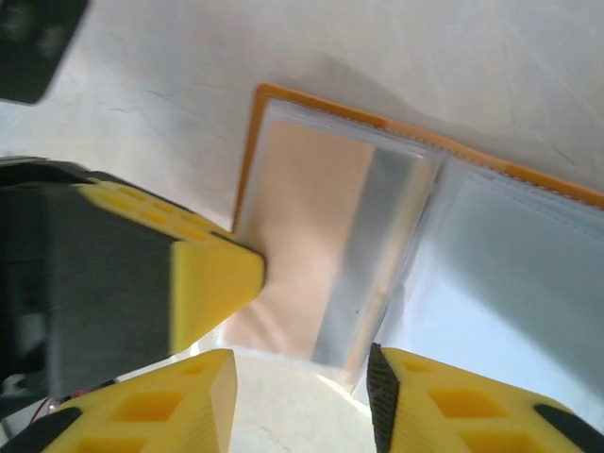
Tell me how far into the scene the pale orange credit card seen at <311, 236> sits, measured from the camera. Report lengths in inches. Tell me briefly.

Close to 5.5 inches.

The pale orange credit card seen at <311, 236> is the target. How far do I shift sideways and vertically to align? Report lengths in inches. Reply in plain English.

0.1 inches to the right and 0.3 inches up in the gripper frame.

